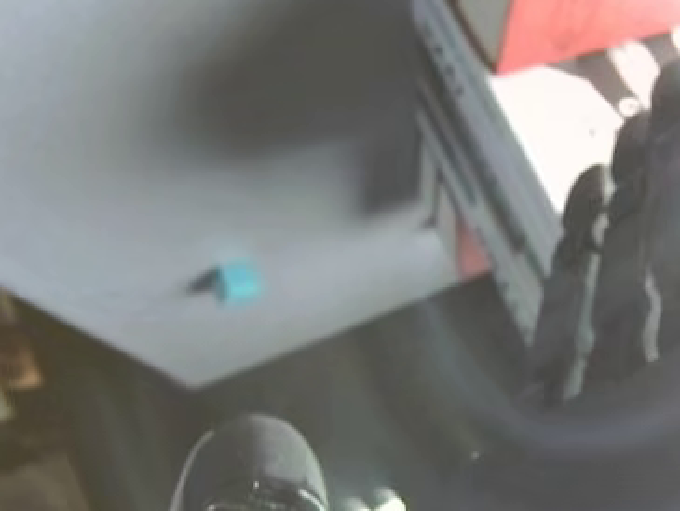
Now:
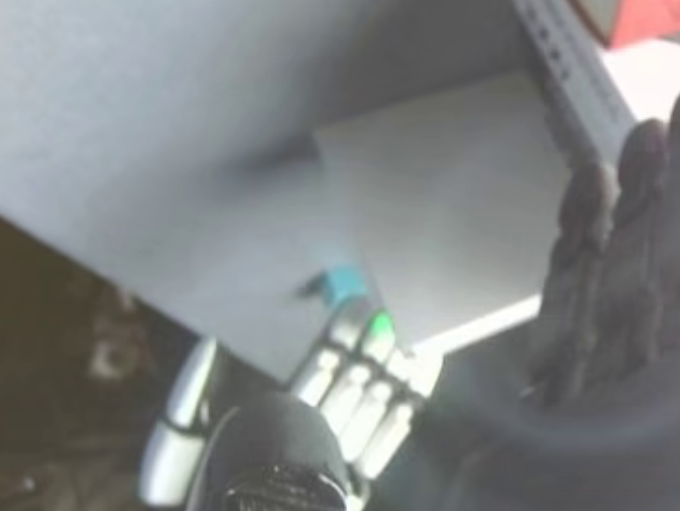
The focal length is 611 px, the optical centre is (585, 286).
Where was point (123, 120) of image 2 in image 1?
out of view
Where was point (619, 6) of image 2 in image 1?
[503, 38]
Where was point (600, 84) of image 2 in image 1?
[489, 106]
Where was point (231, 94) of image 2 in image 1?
[115, 93]
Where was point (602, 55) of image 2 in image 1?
[490, 79]
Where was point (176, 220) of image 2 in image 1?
[54, 216]
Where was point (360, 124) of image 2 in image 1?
[253, 124]
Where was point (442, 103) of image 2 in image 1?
[340, 107]
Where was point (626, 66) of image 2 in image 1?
[512, 91]
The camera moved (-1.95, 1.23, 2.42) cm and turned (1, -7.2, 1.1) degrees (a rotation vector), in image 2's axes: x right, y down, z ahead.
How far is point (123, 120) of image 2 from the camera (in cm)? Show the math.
In image 1: out of view, so can't triangulate
Depth by eye ≈ 32.8 cm
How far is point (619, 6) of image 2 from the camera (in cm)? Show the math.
In image 1: (503, 38)
Lens distortion: small
With the camera's turn undone = (503, 38) rotated by (-1, 7.2, -1.1) degrees = (576, 53)
Shift in y = 53 - 6 = 47 px
Pixels from centre = 53 - 286 = -233 px
Depth = (focal length · move down - pixels from centre · move ahead) / shift = (611 · 1.23 - (-233) · 2.42) / 47 = (751.53 - (-563.86)) / 47 = 1315.39 / 47 = 28.0 cm
